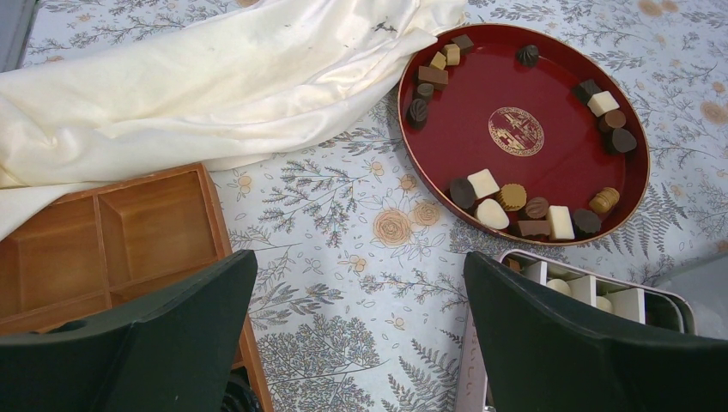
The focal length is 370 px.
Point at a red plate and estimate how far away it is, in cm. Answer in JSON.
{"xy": [499, 93], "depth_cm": 46.0}
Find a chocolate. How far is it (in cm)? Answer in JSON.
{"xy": [418, 106], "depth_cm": 41.6}
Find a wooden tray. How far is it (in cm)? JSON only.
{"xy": [124, 236], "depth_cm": 33.4}
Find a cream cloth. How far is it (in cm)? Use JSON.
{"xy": [233, 90], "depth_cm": 37.9}
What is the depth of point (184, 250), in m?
0.336
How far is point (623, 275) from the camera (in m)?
0.389
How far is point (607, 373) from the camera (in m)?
0.062
